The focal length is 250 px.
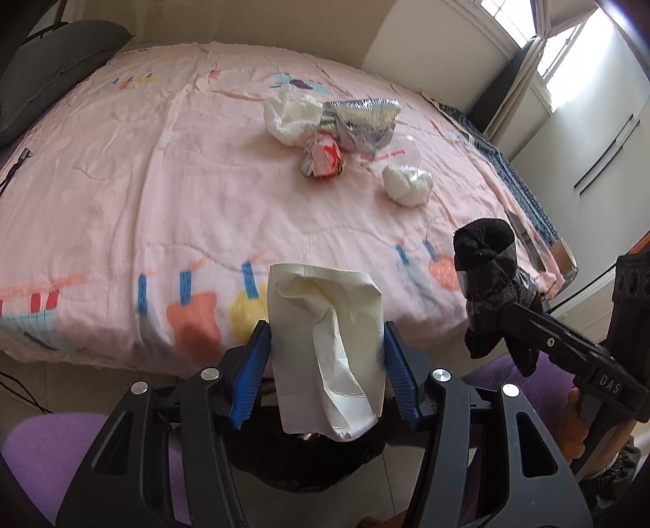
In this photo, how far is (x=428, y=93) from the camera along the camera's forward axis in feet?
2.99

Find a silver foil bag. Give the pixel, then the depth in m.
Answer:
(360,121), 0.227 m

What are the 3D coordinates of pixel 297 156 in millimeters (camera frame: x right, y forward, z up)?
(-29, 264, 122)

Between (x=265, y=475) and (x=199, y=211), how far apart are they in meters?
0.34

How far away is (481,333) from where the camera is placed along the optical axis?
143 millimetres

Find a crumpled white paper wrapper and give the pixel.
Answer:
(325,346)

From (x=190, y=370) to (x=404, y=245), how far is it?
0.715 feet

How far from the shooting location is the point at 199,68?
1.146ft

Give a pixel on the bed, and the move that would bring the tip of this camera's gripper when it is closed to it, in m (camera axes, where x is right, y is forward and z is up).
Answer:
(122, 169), offset (-0.193, 0.041, 0.126)

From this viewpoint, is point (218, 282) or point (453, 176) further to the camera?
point (453, 176)

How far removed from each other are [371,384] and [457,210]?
31.9cm

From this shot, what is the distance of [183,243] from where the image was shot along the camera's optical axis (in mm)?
159

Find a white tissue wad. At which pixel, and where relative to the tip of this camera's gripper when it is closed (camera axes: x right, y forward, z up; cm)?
(289, 113), offset (-3.9, 12.1, 21.0)

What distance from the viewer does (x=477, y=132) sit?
0.89 meters

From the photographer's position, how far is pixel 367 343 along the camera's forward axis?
10.4 centimetres

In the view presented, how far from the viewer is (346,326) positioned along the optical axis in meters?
0.10

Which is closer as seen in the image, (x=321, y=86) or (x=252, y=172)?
(x=252, y=172)

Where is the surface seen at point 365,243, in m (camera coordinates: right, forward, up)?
(0.038, 0.223, 0.019)

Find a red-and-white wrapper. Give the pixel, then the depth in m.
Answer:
(322, 157), 0.216 m

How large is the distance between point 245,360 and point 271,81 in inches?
19.57

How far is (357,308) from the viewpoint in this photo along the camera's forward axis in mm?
106

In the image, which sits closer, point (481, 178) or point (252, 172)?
point (252, 172)
